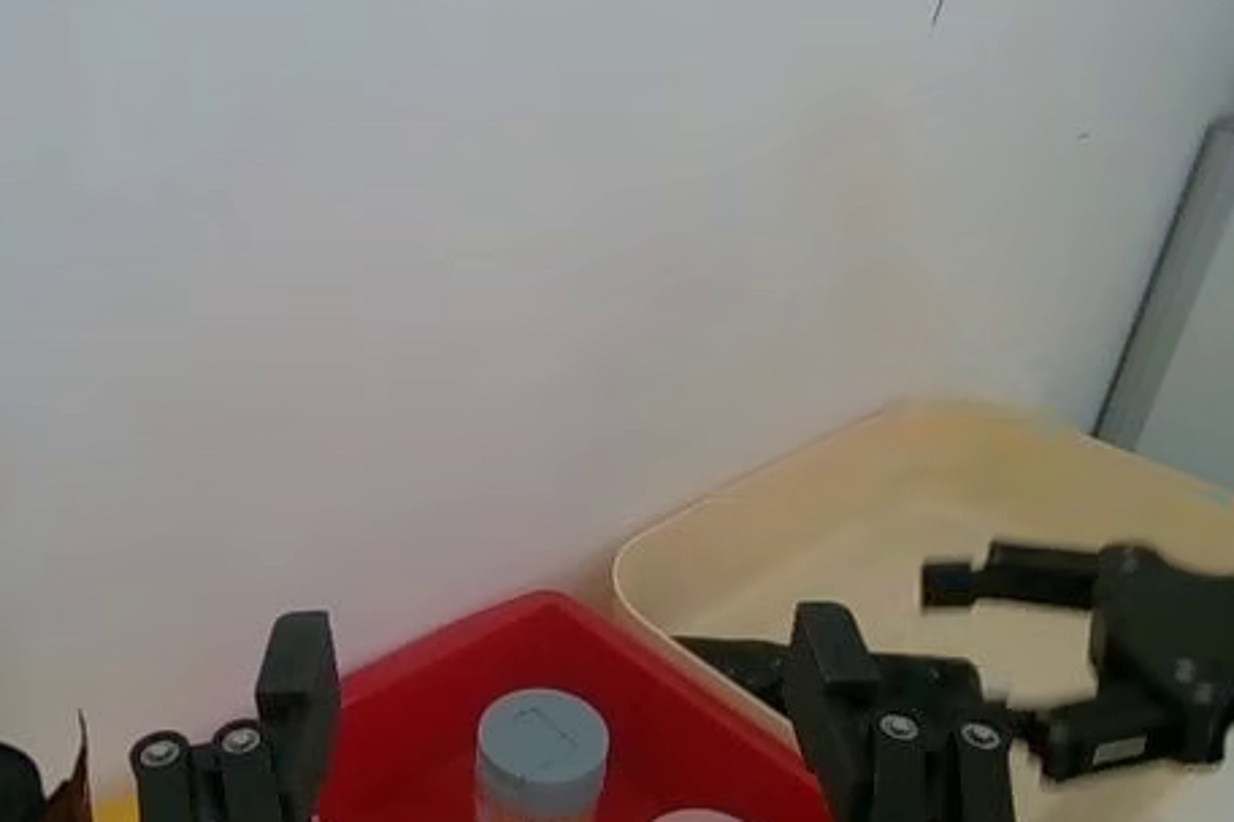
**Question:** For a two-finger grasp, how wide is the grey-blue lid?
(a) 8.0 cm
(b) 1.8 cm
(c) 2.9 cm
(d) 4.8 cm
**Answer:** d

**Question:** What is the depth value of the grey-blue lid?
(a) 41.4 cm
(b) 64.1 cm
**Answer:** a

